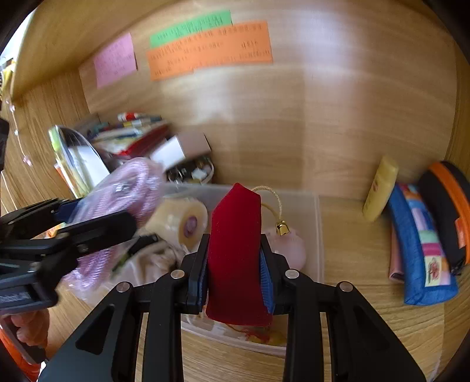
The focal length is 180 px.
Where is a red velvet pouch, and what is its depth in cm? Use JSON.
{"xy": [235, 250], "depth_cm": 9.5}
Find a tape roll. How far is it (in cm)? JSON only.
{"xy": [179, 219], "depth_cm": 19.2}
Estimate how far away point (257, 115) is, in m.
0.24
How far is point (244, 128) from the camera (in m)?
0.27
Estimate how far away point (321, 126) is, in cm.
22.1
